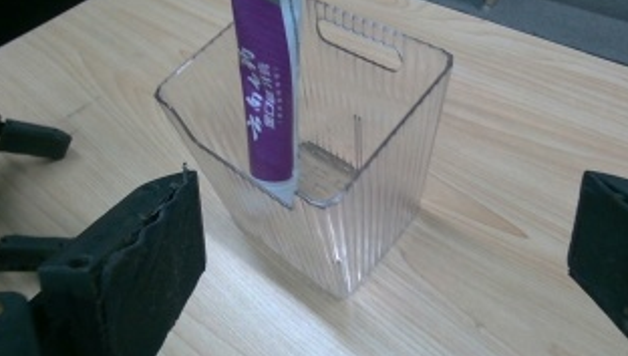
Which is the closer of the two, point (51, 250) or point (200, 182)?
point (51, 250)

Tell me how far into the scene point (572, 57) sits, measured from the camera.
approx. 33.9 cm

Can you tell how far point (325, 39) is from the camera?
approx. 24.4 cm

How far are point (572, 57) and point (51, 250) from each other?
approx. 39.3 cm

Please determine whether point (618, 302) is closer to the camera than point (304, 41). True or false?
true

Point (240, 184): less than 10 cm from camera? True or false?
false

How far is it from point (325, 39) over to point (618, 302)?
approx. 20.3 cm

